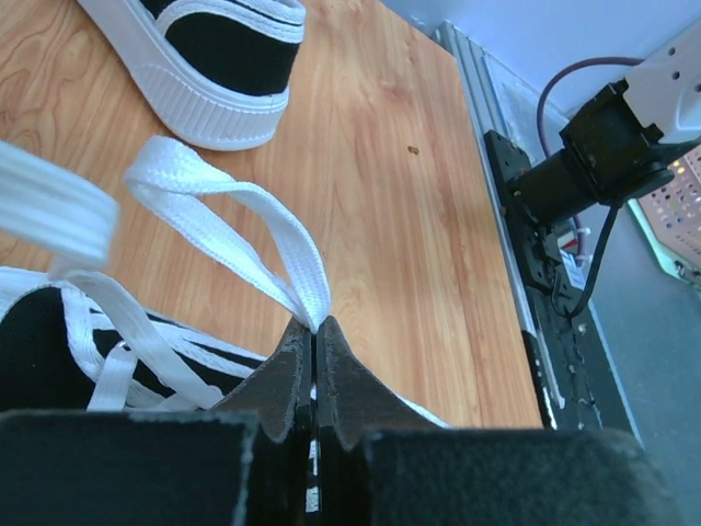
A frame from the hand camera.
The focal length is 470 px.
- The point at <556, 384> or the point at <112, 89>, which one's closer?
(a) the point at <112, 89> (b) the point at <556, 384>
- a
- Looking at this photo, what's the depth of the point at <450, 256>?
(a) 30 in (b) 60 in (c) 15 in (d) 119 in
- c
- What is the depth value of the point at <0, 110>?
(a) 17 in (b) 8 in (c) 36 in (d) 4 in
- b
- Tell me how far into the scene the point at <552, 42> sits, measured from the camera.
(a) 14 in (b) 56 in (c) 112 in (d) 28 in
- d
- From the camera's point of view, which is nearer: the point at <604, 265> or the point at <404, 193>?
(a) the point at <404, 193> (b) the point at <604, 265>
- a
